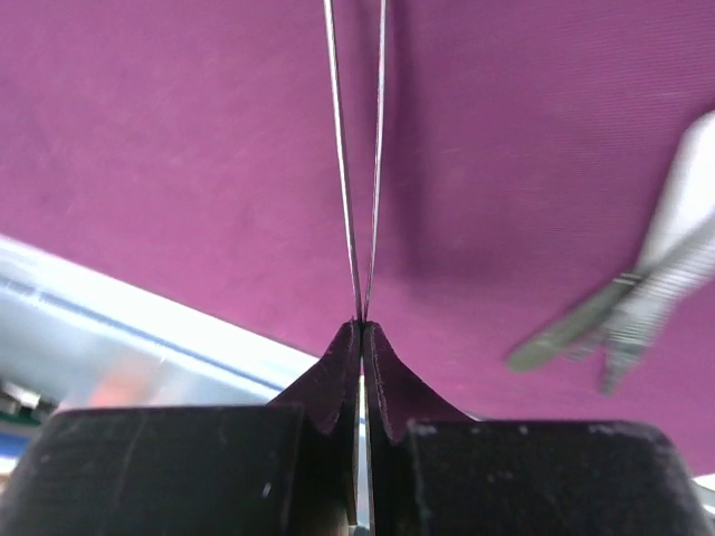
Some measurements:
What's nearer the camera in this picture, the spot at pixel column 129, row 126 or the thin two-pronged silver instrument seen at column 344, row 156? Reply in plain English.
=> Pretty sure it's the thin two-pronged silver instrument seen at column 344, row 156.
Verify: the spot at pixel column 676, row 106 has smaller depth from the camera than the spot at pixel column 516, row 201. Return a boolean.
=> true
Is the spot at pixel column 280, row 313 or is the spot at pixel column 556, row 365 the farther one from the camera? Reply in plain English.
=> I'd go with the spot at pixel column 280, row 313.
